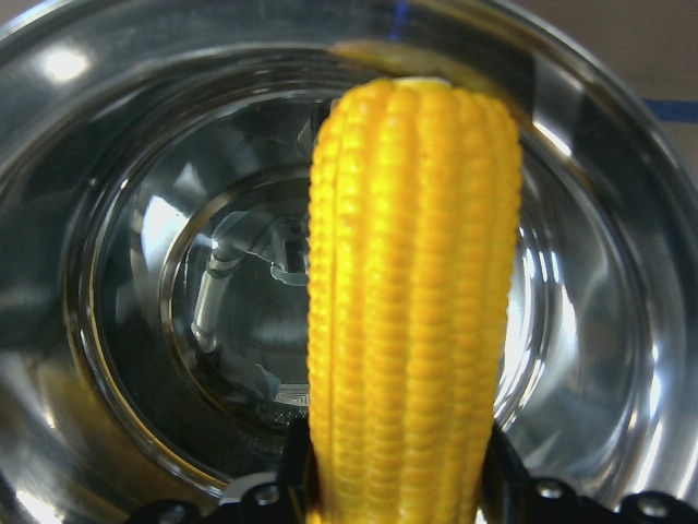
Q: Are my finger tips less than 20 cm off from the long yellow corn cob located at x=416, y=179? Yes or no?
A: yes
